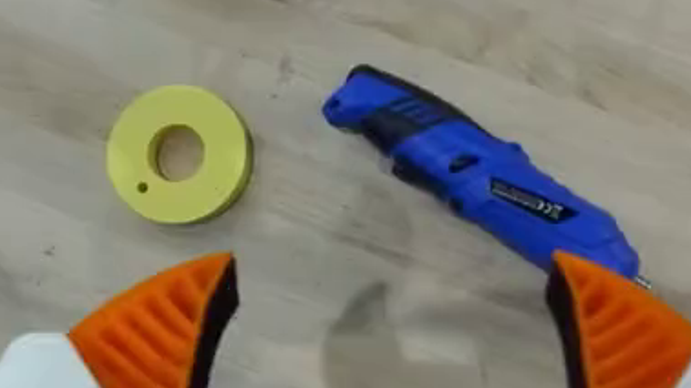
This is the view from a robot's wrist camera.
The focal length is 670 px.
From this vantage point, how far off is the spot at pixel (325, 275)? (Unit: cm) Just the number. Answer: 42.2
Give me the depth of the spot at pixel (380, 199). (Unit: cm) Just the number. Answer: 42.8
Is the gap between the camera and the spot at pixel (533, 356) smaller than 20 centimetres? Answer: No
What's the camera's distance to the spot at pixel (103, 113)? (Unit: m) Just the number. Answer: 0.454
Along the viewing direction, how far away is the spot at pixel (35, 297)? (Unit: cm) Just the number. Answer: 43.6
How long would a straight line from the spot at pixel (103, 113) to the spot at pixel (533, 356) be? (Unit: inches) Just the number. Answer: 12.7
